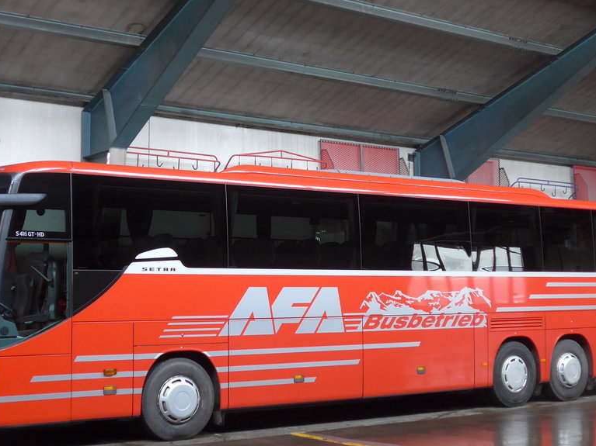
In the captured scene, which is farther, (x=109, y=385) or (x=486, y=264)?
(x=486, y=264)

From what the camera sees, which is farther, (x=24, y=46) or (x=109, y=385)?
(x=24, y=46)

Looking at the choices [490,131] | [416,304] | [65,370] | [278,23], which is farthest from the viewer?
[490,131]

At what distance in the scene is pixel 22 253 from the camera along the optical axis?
9.42 meters

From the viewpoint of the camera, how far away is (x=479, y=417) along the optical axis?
12375mm

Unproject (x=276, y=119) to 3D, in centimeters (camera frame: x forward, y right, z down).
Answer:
(1829, -46, -219)

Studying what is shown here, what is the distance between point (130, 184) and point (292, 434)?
3.73 metres

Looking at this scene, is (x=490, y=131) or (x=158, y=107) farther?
(x=490, y=131)

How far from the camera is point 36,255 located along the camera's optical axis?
9.49m

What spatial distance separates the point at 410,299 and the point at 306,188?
7.50ft

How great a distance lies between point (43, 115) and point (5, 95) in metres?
0.77

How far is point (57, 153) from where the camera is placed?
15.6 meters

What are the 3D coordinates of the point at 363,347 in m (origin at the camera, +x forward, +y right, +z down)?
(11.86, 0.89, 1.71)

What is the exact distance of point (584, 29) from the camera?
1824 centimetres

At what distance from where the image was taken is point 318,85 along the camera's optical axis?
17.7 metres

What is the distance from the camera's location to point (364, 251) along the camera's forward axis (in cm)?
1184

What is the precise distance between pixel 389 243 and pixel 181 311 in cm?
332

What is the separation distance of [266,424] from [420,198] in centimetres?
391

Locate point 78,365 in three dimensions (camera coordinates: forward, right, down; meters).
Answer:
(9.62, -2.46, 1.60)

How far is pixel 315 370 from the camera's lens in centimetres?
1142

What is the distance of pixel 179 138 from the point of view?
675 inches

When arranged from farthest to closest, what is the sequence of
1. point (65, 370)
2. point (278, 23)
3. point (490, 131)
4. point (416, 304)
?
point (490, 131)
point (278, 23)
point (416, 304)
point (65, 370)

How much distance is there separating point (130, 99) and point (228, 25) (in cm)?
216
